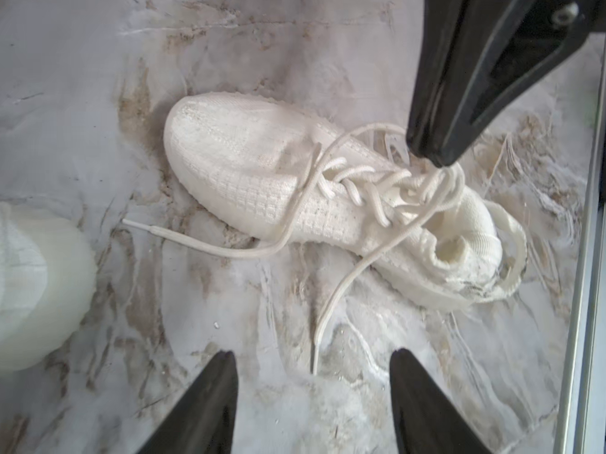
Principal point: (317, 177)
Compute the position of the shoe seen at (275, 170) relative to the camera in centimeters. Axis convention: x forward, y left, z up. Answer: (19.3, 2.4, 1.2)
